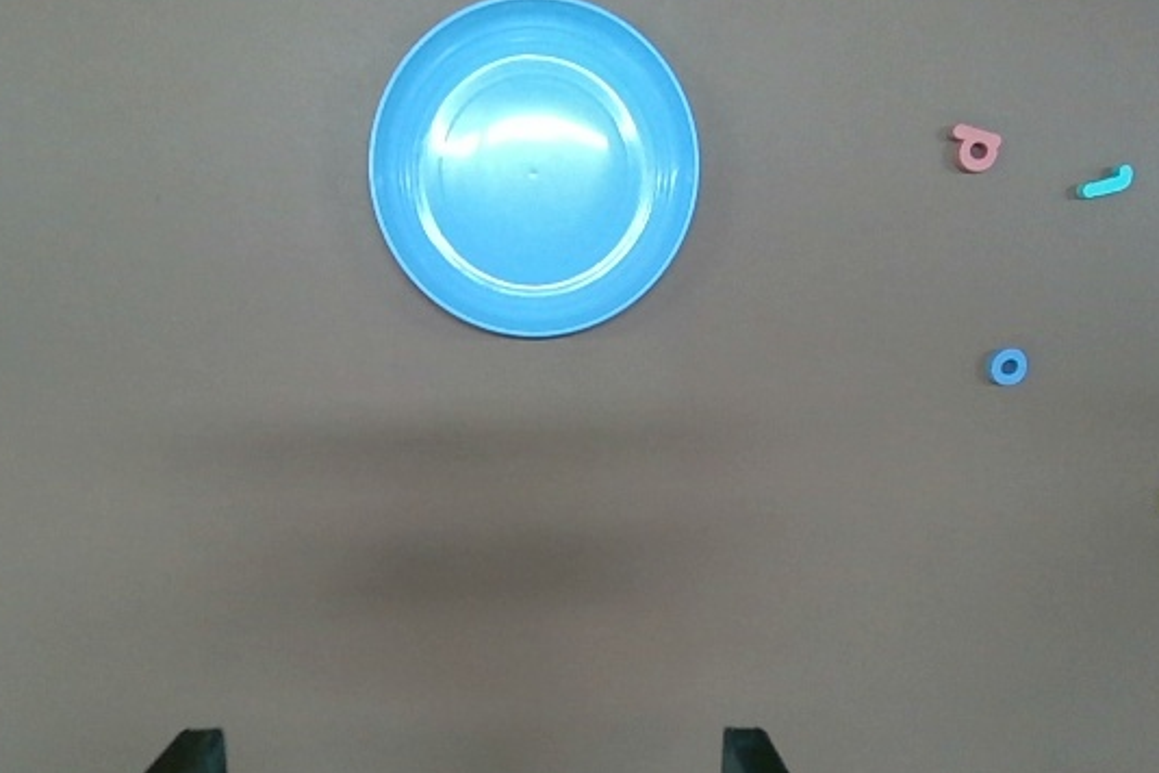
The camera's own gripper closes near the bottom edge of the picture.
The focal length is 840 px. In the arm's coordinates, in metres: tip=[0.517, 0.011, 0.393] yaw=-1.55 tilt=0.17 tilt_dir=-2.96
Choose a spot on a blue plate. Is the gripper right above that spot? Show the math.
Blue plate: at (535, 131)
Where the gripper would land: (496, 372)
Gap right in the picture ≈ 0.028 m
Gap up in the picture ≈ 0.148 m
Picture right, in the arm's axes = (cos(yaw), sin(yaw)) = (cos(-1.55), sin(-1.55)) = (0.021, -1.000)
Picture up, in the arm's axes = (-sin(yaw), cos(yaw)) = (1.000, 0.021)
Move = gap right × picture right + gap up × picture up = 0.028 × (0.021, -1.000) + 0.148 × (1.000, 0.021) = (0.149, -0.025) m
New position = tip + move = (0.517, 0.011) + (0.149, -0.025) = (0.666, -0.014) m
Distance to move = √(0.149² + (-0.025)²) = 0.151 m
Lined up (within 0.02 m)? 0.151 ≥ 0.02, so no
